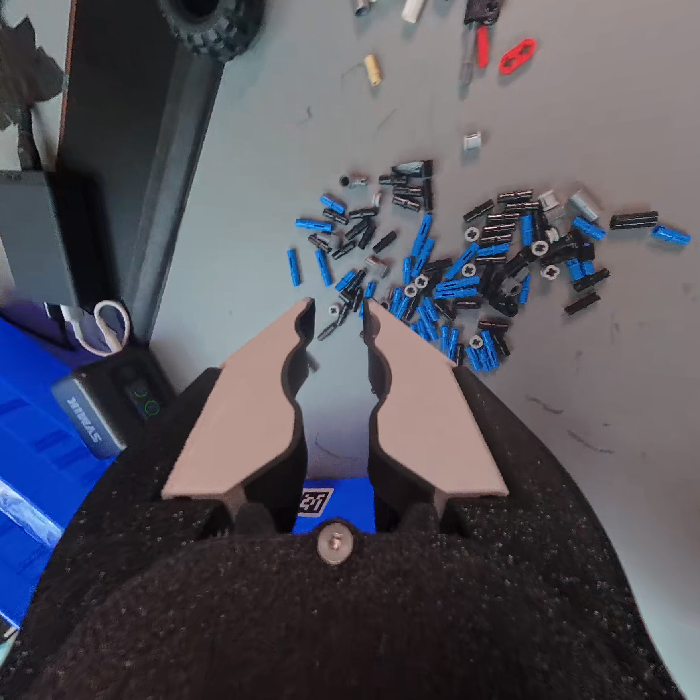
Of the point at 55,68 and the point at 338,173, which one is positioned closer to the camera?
the point at 338,173

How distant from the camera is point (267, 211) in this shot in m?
0.21

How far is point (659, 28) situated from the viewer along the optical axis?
0.13 metres

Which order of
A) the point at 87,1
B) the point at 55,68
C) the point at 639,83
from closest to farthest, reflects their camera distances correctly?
the point at 639,83 → the point at 87,1 → the point at 55,68

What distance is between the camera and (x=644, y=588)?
226 mm

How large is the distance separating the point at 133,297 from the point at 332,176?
0.653ft

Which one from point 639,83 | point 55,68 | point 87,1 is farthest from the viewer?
point 55,68

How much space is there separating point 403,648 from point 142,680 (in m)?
0.03

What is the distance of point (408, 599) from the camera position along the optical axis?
48mm

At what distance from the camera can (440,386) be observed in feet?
0.29

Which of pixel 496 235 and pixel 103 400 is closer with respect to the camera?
pixel 496 235

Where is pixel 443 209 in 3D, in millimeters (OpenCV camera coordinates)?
(53, -81, 179)

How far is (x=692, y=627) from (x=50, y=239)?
0.53 m

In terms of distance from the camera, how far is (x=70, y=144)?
232 millimetres

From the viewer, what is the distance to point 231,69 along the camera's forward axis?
18.3cm

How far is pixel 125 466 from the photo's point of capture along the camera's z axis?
6.8cm

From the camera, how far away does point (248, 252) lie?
0.731ft

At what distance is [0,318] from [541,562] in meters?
0.48

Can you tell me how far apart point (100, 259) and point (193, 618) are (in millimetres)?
309

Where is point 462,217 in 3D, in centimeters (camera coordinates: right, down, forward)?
(6.2, -7.4, 17.4)

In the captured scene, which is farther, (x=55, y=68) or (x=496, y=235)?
(x=55, y=68)

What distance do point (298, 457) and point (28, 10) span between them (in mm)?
354

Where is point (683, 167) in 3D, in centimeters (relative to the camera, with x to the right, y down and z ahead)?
(15.2, -8.4, 14.5)
